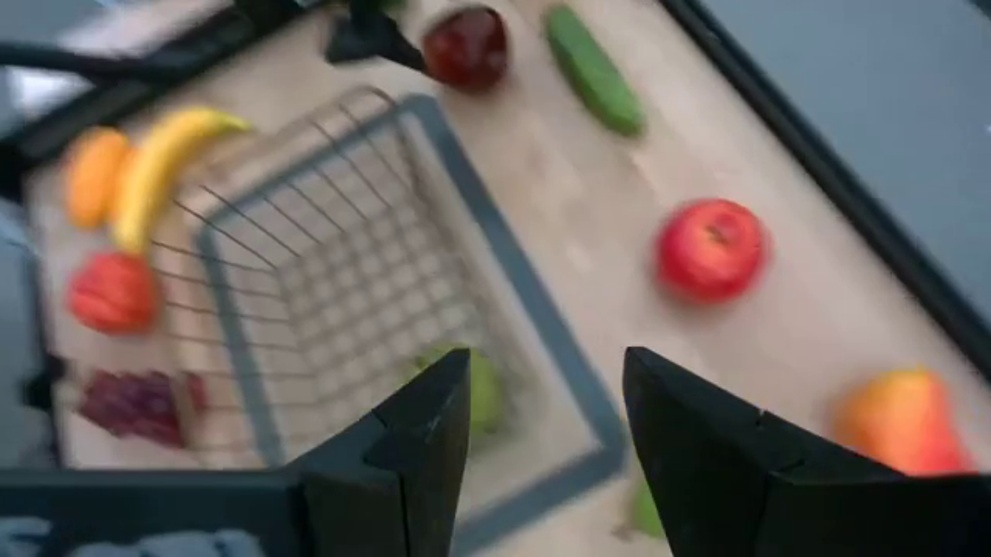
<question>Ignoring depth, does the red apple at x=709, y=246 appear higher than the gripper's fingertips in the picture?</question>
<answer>Yes.</answer>
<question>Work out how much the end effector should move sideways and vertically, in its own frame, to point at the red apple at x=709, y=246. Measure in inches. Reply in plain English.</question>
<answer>Aligning the claw with the red apple at x=709, y=246 in the gripper's frame takes 5.3 inches to the right and 1.7 inches down.</answer>
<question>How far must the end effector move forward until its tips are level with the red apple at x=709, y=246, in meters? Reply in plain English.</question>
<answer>In the pointing direction, the distance still to close between the jaws and the red apple at x=709, y=246 is 0.235 meters.</answer>
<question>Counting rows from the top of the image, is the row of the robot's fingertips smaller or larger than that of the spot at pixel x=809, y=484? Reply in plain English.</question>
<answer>The row number is smaller for the robot's fingertips.</answer>
